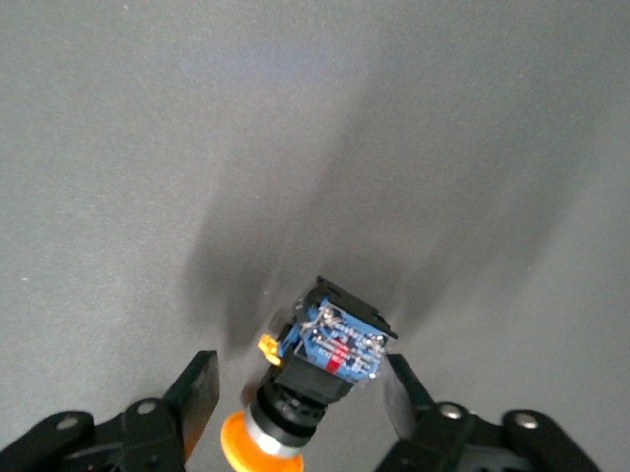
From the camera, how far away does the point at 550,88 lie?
0.524 ft

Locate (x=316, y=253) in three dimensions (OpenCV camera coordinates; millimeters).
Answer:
(-1, 7, 163)

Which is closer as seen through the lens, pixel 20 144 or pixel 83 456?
pixel 83 456

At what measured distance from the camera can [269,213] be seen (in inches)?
6.15

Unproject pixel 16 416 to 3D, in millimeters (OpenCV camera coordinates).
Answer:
(-128, 76, 161)

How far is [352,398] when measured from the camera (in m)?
0.182

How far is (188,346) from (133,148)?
0.085m

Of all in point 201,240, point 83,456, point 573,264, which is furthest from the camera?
point 573,264

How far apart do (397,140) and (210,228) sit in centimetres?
8.4

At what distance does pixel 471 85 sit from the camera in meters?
0.155

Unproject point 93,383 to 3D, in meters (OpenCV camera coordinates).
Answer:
(-0.097, 0.063, 0.162)

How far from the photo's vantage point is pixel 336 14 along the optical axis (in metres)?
0.142

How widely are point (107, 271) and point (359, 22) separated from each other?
0.139 m

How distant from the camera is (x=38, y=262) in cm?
14.8

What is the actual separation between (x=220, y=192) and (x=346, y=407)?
4.61 inches

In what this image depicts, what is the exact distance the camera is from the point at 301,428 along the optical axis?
14.6cm

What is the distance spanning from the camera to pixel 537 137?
0.538 ft

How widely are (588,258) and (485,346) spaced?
2.55 inches

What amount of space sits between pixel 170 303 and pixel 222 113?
0.264 feet

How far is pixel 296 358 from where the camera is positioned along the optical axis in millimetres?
139

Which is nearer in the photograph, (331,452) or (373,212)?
(373,212)

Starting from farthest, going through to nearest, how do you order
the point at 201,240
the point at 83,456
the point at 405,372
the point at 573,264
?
the point at 573,264, the point at 201,240, the point at 405,372, the point at 83,456
